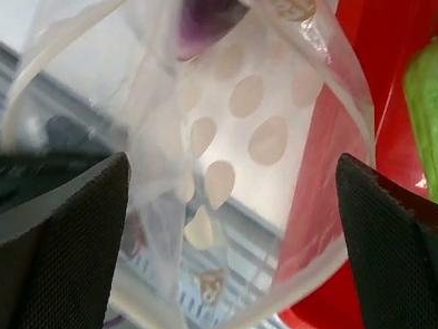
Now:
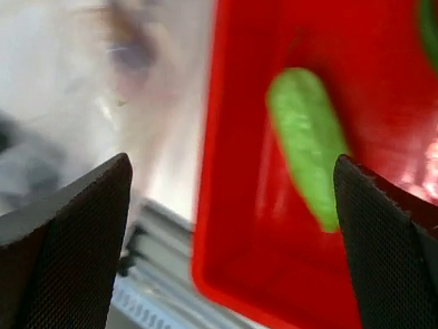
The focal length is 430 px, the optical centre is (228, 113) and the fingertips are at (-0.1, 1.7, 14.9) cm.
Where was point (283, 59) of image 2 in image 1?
[436, 25]
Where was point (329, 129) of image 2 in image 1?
out of view
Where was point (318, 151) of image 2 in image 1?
out of view
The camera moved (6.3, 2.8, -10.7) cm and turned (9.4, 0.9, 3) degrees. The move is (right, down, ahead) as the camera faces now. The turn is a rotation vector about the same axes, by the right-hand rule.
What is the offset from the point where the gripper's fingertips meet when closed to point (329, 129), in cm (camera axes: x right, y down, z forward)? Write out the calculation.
In image 1: out of view, so can't triangulate
Estimated depth: about 31.9 cm
Right of the camera: about 7.6 cm
Down from the camera: about 1.3 cm
Offset = (right, down, depth) - fingertips = (7.6, 1.3, 31.9) - (-0.1, 1.7, 14.9) = (7.7, -0.4, 17.0) cm
Is that point where the fingertips would close? no
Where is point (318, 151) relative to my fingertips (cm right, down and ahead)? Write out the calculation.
In image 1: out of view, so can't triangulate
Estimated depth: about 31.6 cm
Right of the camera = (x - centre x) * depth / focal length = (318 - 228) * 31.6 / 430 = 6.6 cm
Down from the camera = (y - centre y) * depth / focal length = (151 - 113) * 31.6 / 430 = 2.8 cm
Offset = (right, down, depth) - fingertips = (6.6, 2.8, 31.6) - (-0.1, 1.7, 14.9) = (6.7, 1.1, 16.7) cm
Is that point where the fingertips would close? no
